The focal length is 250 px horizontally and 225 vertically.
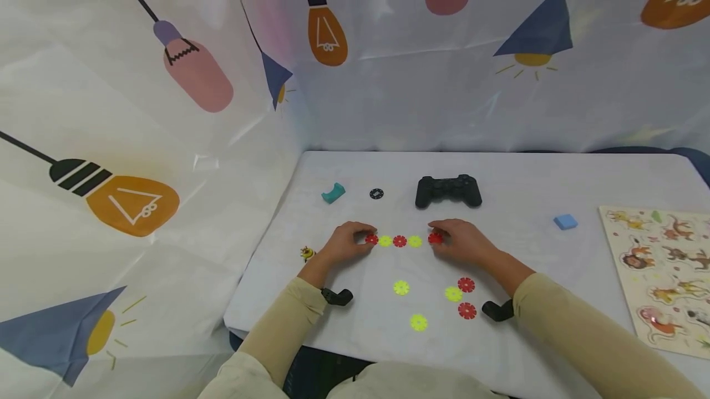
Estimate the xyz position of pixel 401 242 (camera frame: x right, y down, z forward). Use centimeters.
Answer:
(10.9, 10.9, 60.4)

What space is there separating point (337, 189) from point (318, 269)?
274 mm

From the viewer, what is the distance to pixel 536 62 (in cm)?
50.8

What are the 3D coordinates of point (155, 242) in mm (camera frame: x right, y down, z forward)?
(-335, 78, 426)

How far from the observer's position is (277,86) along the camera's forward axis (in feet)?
1.968

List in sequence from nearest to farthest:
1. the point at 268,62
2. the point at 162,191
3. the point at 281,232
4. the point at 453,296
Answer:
the point at 162,191
the point at 453,296
the point at 268,62
the point at 281,232

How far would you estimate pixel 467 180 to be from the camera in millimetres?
620

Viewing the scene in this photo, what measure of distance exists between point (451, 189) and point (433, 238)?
14.0cm

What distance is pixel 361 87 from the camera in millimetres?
622

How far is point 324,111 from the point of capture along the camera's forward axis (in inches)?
28.26

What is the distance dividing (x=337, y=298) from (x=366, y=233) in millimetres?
181

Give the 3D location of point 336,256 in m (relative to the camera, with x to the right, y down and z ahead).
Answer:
(-0.039, 0.133, 0.543)

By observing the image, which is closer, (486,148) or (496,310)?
(496,310)

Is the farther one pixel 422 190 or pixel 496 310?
pixel 422 190

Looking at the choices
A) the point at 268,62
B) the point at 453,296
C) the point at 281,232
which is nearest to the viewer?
the point at 453,296

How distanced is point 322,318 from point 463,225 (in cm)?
36.1

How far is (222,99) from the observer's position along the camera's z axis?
18.37 inches

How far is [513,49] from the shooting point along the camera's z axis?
497 millimetres

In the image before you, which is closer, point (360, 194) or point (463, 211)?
point (463, 211)

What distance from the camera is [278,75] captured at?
0.594 m

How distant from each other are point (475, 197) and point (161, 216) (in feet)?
2.118

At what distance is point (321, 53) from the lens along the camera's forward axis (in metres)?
0.578

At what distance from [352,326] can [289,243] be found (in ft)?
0.888
